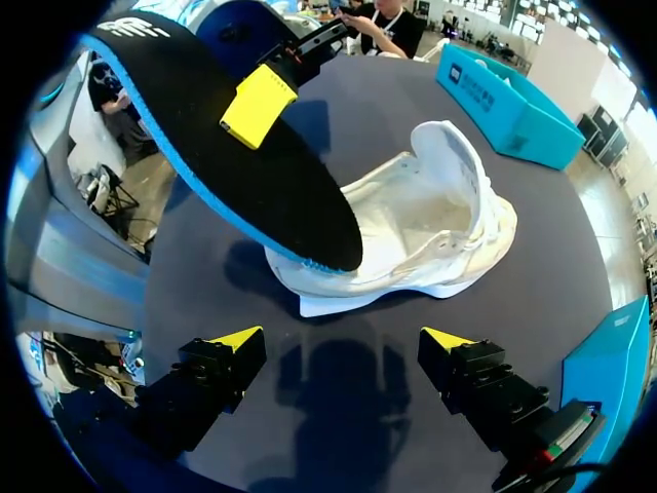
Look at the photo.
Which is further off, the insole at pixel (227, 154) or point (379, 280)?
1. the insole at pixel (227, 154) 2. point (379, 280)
2. point (379, 280)
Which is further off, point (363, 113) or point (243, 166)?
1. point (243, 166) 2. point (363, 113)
2. point (363, 113)
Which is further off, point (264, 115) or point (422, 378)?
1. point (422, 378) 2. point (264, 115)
1. point (422, 378)
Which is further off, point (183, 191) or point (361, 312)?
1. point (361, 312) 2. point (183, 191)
2. point (183, 191)
